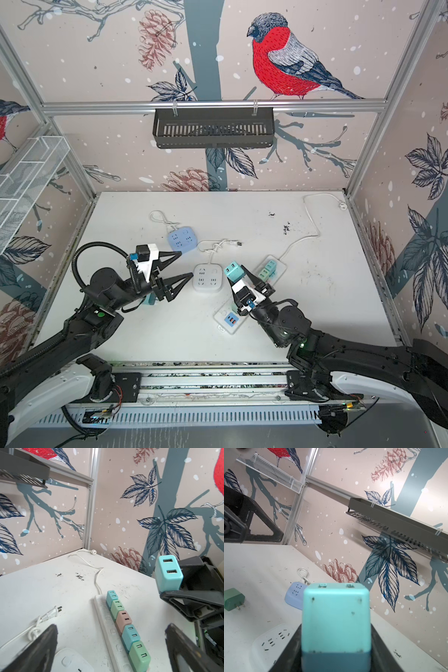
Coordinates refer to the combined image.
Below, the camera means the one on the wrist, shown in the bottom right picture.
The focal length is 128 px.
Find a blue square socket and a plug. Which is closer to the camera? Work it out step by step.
Blue square socket: pixel (295, 595), depth: about 42.6 cm
Plug: pixel (335, 617), depth: about 7.2 cm
Depths: 7.2 < 42.6
Closer: plug
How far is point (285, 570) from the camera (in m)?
0.581
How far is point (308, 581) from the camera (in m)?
0.568
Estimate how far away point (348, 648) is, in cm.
7.1
